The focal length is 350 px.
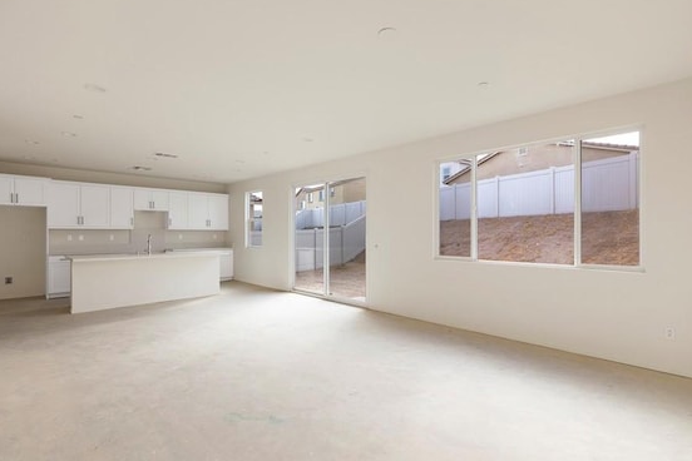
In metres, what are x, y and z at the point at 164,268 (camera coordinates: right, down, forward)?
(-3.35, 0.71, 6.66)

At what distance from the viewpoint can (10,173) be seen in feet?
22.6

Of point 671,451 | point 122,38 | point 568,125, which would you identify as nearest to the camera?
point 671,451

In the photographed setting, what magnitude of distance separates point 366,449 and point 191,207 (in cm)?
793

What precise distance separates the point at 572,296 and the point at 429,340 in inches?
63.5

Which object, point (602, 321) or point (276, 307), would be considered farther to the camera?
point (276, 307)

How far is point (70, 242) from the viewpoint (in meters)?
7.43

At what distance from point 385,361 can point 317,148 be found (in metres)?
3.48

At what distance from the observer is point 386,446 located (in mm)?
2140

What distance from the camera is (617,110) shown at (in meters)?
3.39

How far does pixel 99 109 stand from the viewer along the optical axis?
3921mm

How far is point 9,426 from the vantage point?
2.40 m

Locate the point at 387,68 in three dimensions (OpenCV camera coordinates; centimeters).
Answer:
(35, -133, 287)

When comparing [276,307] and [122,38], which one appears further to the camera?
[276,307]

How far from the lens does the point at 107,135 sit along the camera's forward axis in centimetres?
497

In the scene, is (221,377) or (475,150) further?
(475,150)

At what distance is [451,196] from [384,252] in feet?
4.56

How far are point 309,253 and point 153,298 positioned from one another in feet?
9.82

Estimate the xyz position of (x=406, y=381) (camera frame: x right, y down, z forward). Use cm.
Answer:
(53, 131, 305)

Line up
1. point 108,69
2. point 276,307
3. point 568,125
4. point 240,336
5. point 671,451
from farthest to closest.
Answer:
1. point 276,307
2. point 240,336
3. point 568,125
4. point 108,69
5. point 671,451

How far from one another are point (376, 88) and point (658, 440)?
3316 mm

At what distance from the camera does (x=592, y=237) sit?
3667 millimetres

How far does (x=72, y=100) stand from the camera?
12.0 feet
